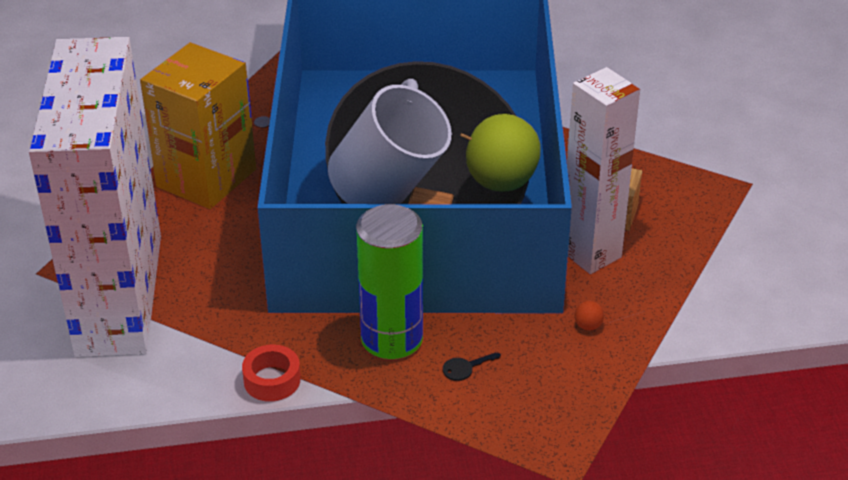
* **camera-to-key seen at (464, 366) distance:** 1.23 meters
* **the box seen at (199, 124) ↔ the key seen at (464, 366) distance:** 0.33 meters
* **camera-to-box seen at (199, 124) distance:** 1.33 meters
